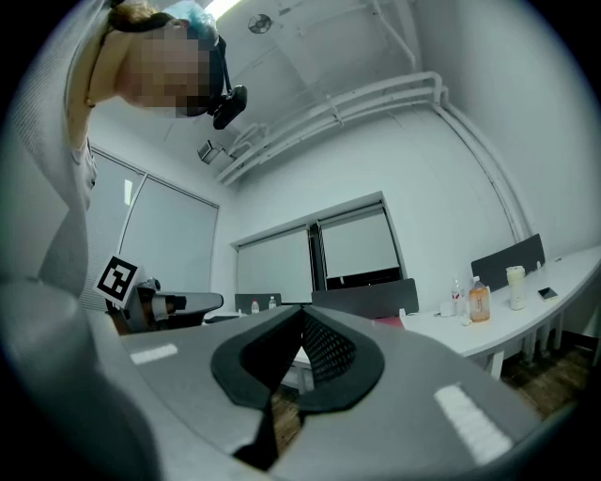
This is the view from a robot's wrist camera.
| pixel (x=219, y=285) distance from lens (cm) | 170.0 |
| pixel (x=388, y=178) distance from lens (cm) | 111.4 |
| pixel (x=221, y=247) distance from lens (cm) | 187.6 |
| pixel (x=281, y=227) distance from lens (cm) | 165.7 |
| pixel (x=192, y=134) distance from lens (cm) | 164.9 |
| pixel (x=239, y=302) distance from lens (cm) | 155.1 |
